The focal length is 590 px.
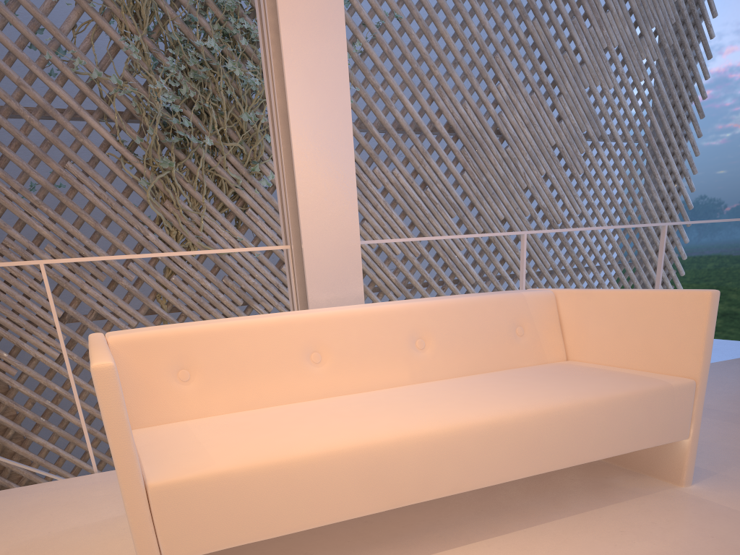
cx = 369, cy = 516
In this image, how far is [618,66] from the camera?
3.61 m

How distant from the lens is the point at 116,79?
2.33m

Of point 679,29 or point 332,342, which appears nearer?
point 332,342

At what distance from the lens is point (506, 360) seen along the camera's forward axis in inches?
49.6

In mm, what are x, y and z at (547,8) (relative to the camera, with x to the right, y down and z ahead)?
(973, -2787, 3260)

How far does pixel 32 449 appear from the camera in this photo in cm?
399

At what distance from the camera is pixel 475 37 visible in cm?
311

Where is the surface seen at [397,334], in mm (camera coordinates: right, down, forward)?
(55, -357, 1168)

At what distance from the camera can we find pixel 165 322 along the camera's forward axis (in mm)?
2791

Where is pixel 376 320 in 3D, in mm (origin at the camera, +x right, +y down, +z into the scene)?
(12, -380, 1151)

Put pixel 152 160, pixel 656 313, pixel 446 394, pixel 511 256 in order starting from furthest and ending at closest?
pixel 511 256, pixel 152 160, pixel 656 313, pixel 446 394

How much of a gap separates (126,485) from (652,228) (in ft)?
15.1

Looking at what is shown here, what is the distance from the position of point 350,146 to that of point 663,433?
97 cm

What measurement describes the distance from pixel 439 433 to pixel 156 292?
2.37m

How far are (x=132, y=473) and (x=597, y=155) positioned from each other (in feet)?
13.9

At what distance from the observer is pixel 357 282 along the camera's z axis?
1.49m

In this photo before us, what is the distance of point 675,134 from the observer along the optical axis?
4139 mm

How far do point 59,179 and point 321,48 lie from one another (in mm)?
3055

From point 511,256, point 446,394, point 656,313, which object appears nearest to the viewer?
point 446,394

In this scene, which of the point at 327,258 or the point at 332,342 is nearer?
the point at 332,342

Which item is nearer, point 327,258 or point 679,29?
point 327,258

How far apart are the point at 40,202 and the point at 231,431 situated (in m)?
2.19

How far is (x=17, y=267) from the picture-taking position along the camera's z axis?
246cm
